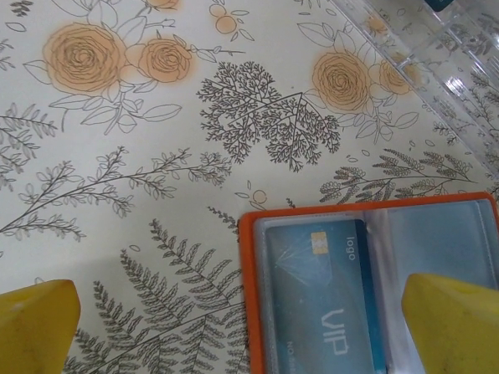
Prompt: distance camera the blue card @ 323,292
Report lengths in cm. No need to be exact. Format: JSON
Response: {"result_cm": 16}

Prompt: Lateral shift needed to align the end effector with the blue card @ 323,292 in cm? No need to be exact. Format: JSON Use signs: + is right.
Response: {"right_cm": 4}

